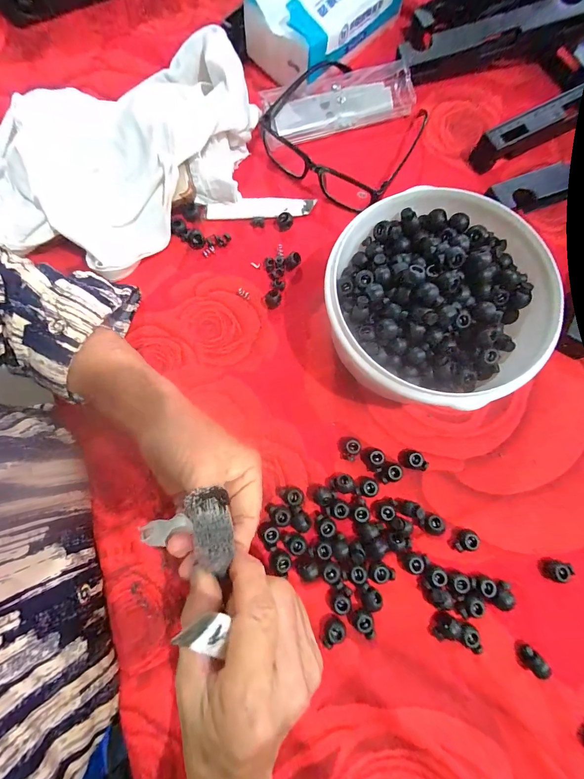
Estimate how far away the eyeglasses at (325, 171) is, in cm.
33.1
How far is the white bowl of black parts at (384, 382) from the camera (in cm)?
26.5
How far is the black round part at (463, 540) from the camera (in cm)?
25.6
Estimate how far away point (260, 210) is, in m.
0.32
